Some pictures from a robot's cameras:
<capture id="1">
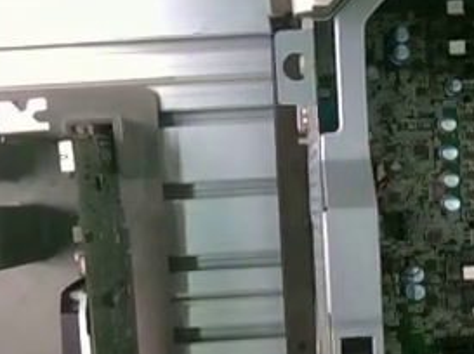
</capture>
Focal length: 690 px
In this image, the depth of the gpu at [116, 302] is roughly 13 inches.
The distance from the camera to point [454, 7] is 13 inches.
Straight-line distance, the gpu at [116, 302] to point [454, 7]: 9 inches.
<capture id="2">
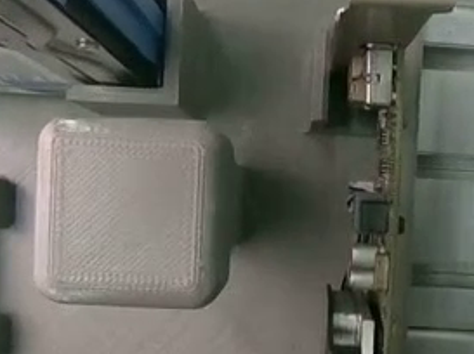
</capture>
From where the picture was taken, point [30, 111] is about 10 inches away.
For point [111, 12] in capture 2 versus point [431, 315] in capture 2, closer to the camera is point [111, 12] in capture 2.
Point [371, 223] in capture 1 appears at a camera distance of 8 inches.
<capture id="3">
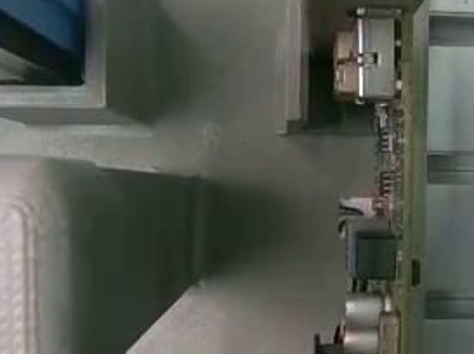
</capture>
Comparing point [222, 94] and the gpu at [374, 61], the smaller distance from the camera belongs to the gpu at [374, 61].
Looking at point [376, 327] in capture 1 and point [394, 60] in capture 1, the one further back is point [394, 60] in capture 1.
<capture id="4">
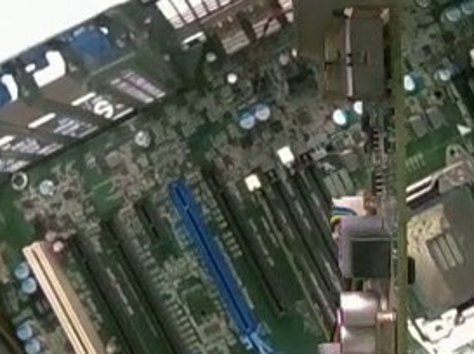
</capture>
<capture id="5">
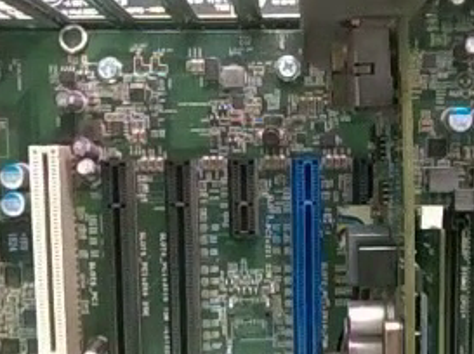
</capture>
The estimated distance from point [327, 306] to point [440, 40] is 4 inches.
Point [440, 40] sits 9 inches from the camera.
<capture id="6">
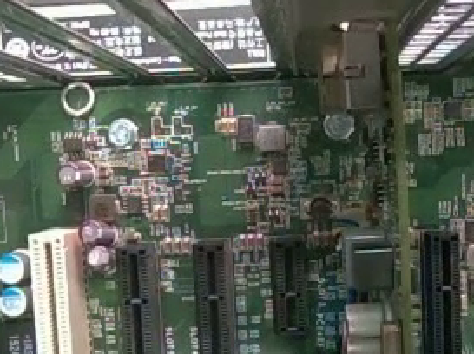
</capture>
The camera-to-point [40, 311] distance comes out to 7 inches.
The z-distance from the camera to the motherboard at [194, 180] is 7 inches.
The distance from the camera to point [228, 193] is 7 inches.
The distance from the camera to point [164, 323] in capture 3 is 8 inches.
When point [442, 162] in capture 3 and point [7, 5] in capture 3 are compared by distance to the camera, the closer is point [7, 5] in capture 3.
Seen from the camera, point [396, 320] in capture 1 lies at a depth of 14 inches.
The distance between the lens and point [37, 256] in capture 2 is 4 inches.
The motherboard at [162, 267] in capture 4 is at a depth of 15 inches.
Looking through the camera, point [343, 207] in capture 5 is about 9 inches away.
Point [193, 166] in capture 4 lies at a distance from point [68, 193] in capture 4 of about 3 inches.
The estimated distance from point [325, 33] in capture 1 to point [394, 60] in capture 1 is 5 inches.
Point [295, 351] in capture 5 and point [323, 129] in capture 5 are 3 inches apart.
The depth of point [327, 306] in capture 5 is 9 inches.
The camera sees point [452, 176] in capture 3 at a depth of 8 inches.
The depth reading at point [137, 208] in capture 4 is 15 inches.
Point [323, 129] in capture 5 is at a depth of 9 inches.
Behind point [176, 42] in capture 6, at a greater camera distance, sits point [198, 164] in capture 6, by 2 inches.
